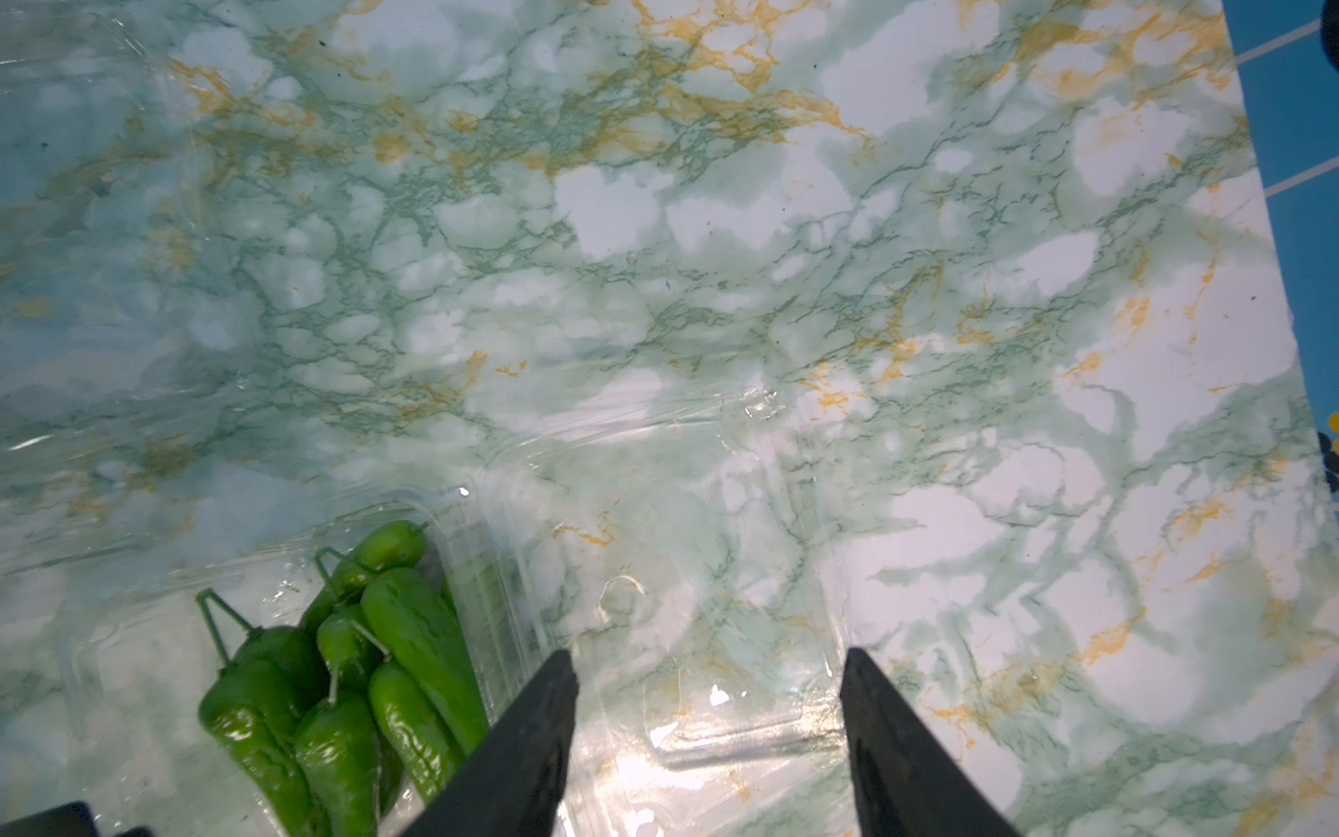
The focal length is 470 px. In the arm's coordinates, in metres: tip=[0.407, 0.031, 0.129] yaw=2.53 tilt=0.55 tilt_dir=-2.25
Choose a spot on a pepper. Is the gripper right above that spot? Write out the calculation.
Pepper: at (411, 620)
Going straight down, the gripper lands at: (682, 557)
Error right in the image ≈ -0.102 m
Error up in the image ≈ -0.015 m
Image right, in the arm's axes = (cos(yaw), sin(yaw)) = (cos(2.53), sin(2.53)) = (-0.819, 0.574)
Image up, in the arm's axes = (-sin(yaw), cos(yaw)) = (-0.574, -0.819)
Move = error right · image right + error up · image up = -0.102 · (-0.819, 0.574) + (-0.015) · (-0.574, -0.819) = (0.092, -0.046) m
New position = tip + move = (0.407, 0.031) + (0.092, -0.046) = (0.499, -0.015) m
Length of the move = √(0.092² + (-0.046)²) = 0.103 m
Lined up (within 0.02 m)? 0.103 ≥ 0.02, so no
